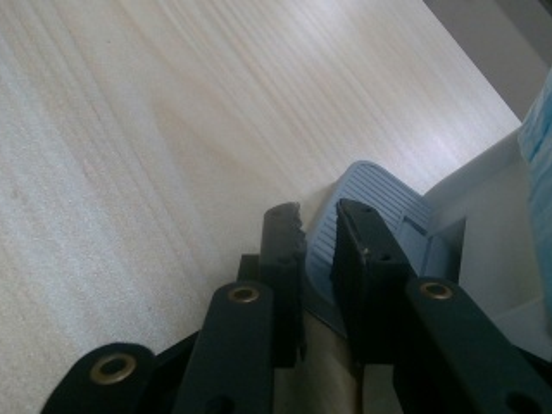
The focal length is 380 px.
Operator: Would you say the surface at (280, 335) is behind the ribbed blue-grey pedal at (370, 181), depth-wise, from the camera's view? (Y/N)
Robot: N
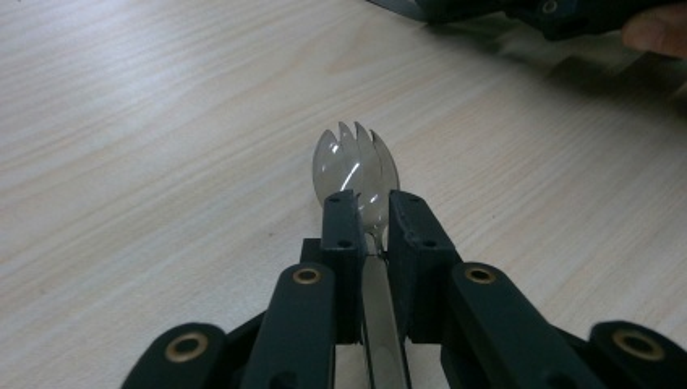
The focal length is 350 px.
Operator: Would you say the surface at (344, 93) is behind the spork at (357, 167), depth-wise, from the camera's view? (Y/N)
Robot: Y
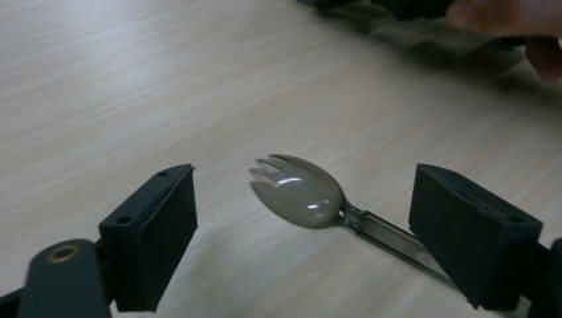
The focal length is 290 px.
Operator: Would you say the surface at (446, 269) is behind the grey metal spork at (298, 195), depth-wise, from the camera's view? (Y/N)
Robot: N
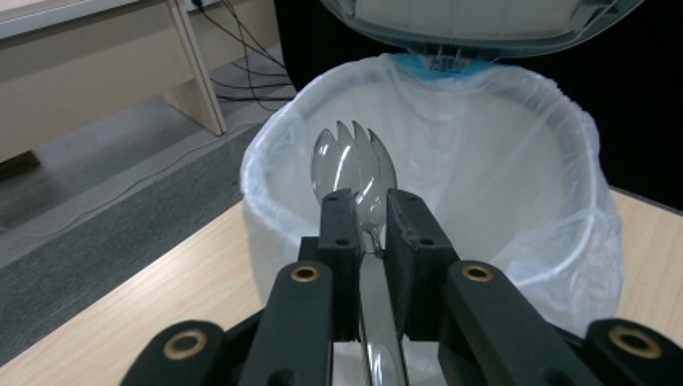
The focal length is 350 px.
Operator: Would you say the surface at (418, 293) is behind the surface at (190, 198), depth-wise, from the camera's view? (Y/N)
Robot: N
